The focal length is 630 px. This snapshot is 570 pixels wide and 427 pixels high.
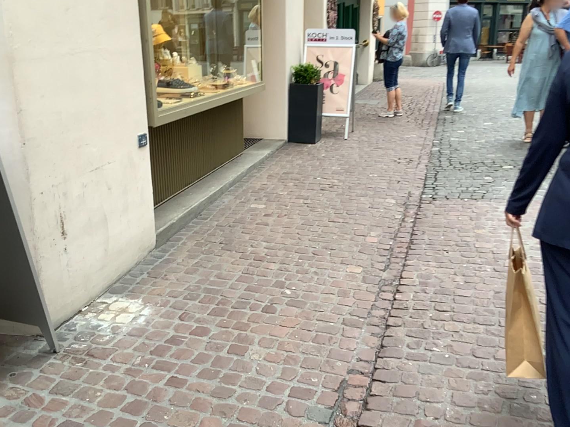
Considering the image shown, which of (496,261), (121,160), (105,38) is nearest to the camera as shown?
(105,38)

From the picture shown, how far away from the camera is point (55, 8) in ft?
9.46

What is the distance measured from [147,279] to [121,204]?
457mm

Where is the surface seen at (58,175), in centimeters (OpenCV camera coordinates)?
(-107, -18, 296)

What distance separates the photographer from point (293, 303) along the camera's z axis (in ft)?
11.1

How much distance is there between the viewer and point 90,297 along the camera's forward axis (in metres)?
3.34

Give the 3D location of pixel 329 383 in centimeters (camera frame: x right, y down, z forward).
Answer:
(19, 72, 265)

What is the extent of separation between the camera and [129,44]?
141 inches

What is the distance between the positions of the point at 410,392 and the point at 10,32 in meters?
2.20

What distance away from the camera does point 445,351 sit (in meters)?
2.86

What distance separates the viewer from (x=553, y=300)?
2.05 meters

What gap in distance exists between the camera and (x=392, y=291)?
3.53m

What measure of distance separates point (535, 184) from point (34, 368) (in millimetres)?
2135

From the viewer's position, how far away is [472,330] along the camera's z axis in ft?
9.94

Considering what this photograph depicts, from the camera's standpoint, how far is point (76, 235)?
3.16 metres

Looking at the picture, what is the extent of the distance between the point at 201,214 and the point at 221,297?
1520 mm

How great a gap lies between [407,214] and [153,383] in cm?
283

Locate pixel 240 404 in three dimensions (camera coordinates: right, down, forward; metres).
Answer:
(-0.18, 0.76, 2.49)

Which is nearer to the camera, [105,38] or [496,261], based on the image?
[105,38]

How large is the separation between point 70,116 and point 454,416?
2186mm

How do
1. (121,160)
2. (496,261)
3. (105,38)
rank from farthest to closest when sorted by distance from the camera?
(496,261)
(121,160)
(105,38)
